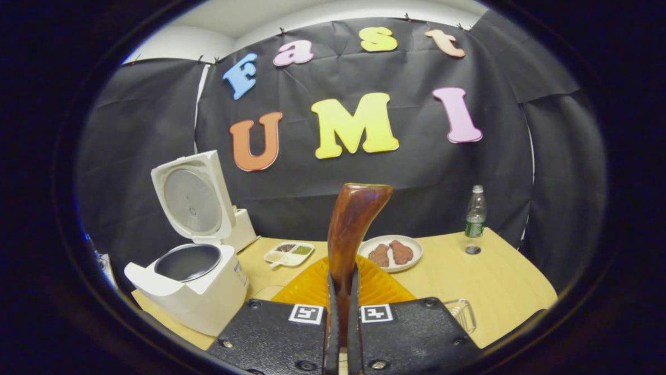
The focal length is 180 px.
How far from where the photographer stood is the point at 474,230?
377 mm

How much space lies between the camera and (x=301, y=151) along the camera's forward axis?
76.3 centimetres

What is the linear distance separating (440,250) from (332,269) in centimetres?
51.6

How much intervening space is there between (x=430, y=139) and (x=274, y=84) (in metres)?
0.809

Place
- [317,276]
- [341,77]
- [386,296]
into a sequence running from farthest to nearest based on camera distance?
[341,77], [317,276], [386,296]

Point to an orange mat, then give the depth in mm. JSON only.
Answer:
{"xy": [316, 285], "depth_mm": 95}

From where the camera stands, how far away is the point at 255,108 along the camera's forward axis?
76.6 centimetres

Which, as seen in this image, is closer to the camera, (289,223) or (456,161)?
(456,161)

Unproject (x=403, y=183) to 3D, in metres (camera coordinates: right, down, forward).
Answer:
(0.283, -0.019, 0.676)

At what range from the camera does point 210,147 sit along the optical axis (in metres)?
0.845

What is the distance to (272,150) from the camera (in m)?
0.769

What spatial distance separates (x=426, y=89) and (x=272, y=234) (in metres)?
1.059

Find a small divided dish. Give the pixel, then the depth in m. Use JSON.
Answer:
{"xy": [289, 253], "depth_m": 0.565}

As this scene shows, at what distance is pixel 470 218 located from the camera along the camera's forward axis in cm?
39.1

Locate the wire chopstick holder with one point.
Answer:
[462,311]

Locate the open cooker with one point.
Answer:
(197, 285)

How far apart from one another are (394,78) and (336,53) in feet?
1.172

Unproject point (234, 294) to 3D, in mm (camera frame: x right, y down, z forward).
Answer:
(-213, 256, 266)

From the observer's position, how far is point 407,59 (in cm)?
59.1

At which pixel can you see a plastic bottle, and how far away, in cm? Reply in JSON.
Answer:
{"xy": [475, 213], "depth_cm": 37.6}

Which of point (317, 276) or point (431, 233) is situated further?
point (431, 233)

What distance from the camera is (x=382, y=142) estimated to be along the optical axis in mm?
688
